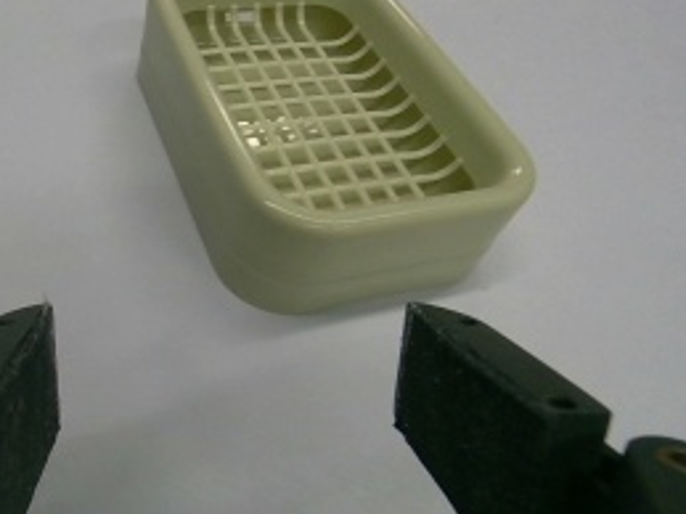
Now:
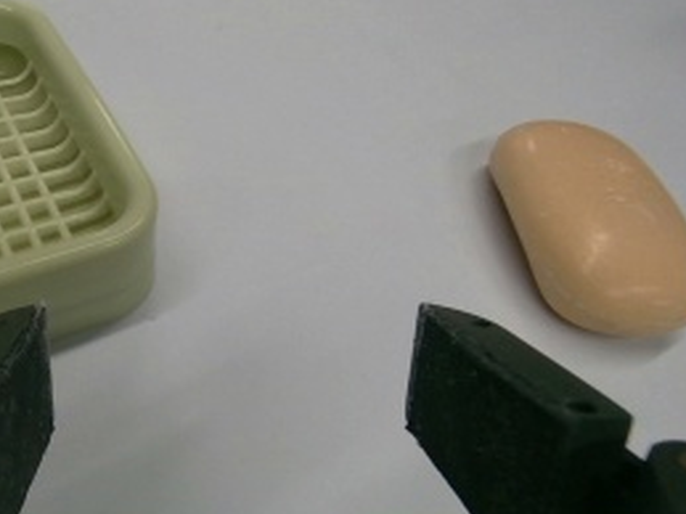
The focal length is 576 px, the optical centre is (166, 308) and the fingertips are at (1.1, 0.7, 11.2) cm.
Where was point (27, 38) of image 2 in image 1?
[358, 2]
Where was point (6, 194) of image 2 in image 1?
[353, 147]
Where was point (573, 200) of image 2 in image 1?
out of view
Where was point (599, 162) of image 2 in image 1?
out of view
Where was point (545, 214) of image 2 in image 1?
out of view
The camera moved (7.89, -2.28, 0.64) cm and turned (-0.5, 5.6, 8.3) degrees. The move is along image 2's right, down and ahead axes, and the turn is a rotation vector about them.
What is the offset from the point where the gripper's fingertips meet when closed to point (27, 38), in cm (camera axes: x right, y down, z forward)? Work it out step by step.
In image 1: (358, 2)
Lens distortion: small
With the camera's turn undone = (358, 2) rotated by (0.5, -5.6, -8.3) degrees = (253, -17)
Parallax in x = 253 - 27 = 226 px
Pixels from centre = 253 - 166 = 87 px
Depth = (focal length · move right - pixels from centre · move ahead) / parallax = (576 · 7.89 - 87 · 0.64) / 226 = (4544.64 - 55.68) / 226 = 4488.96 / 226 = 19.9 cm
Right of the camera = (x - centre x) · depth / focal length = (27 - 166) · 19.9 / 576 = -4.8 cm
Down from the camera = (y - centre y) · depth / focal length = (38 - 308) · 19.9 / 576 = -9.3 cm
From the fingertips = (right, down, depth) - fingertips = (-4.8, -9.3, 19.9) - (1.1, 0.7, 11.2) = (-5.9, -10.0, 8.7) cm
Between the fingers? no
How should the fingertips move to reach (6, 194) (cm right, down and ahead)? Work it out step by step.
In image 1: (353, 147)
Lens distortion: small
With the camera's turn undone = (353, 147) rotated by (0.5, -5.6, -8.3) degrees = (268, 125)
Parallax in x = 268 - 6 = 262 px
Pixels from centre = 268 - 166 = 102 px
Depth = (focal length · move right - pixels from centre · move ahead) / parallax = (576 · 7.89 - 102 · 0.64) / 262 = (4544.64 - 65.28) / 262 = 4479.36 / 262 = 17.1 cm
Right of the camera = (x - centre x) · depth / focal length = (6 - 166) · 17.1 / 576 = -4.8 cm
Down from the camera = (y - centre y) · depth / focal length = (194 - 308) · 17.1 / 576 = -3.4 cm
From the fingertips = (right, down, depth) - fingertips = (-4.8, -3.4, 17.1) - (1.1, 0.7, 11.2) = (-5.9, -4.1, 5.9) cm
Between the fingers? no
